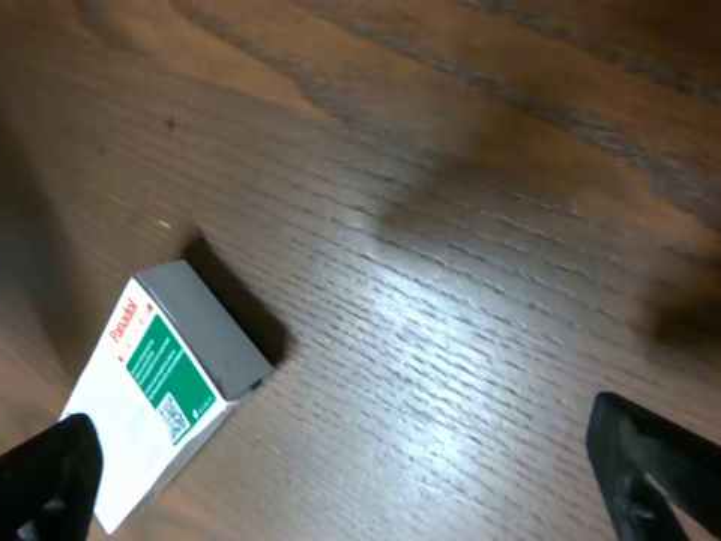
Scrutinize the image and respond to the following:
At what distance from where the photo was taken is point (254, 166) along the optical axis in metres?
0.14

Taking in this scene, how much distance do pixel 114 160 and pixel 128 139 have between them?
0.039 ft

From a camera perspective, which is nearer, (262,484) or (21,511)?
(21,511)

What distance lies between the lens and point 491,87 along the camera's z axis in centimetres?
11.0

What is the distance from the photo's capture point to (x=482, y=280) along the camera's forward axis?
0.406 feet

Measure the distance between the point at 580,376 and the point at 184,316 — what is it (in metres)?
0.11

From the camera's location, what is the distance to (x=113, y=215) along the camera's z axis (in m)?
0.18

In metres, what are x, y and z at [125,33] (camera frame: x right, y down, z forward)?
(-0.076, -0.077, 0.153)

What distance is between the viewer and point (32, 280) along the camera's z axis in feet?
0.73

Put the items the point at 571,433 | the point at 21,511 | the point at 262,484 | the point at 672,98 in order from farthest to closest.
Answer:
1. the point at 262,484
2. the point at 571,433
3. the point at 672,98
4. the point at 21,511

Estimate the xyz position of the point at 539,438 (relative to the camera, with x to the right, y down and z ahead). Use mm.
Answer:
(47, 44, 129)

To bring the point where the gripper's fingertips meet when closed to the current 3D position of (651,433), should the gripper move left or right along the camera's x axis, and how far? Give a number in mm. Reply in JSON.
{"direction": "right", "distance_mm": 52}

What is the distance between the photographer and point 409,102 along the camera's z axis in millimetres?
119

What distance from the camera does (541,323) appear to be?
120 millimetres

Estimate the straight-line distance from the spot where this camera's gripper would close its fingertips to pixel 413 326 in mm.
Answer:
50

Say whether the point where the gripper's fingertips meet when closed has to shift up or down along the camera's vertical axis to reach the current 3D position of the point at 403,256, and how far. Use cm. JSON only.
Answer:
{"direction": "up", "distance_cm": 3.8}

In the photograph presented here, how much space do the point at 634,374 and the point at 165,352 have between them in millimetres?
129

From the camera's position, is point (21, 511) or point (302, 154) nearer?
point (21, 511)

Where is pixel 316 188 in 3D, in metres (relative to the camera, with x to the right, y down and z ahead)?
(-0.013, -0.023, 0.138)

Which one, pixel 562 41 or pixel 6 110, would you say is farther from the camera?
pixel 6 110

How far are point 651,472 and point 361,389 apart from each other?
0.09 m

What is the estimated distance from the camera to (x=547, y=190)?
111 mm

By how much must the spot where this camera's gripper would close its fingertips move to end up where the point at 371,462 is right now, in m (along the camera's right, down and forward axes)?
(0.009, 0.027, 0.063)

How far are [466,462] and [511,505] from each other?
0.054ft

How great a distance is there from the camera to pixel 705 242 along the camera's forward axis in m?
0.10

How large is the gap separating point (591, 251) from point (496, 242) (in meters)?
0.02

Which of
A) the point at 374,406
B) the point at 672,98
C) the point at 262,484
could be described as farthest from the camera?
the point at 262,484
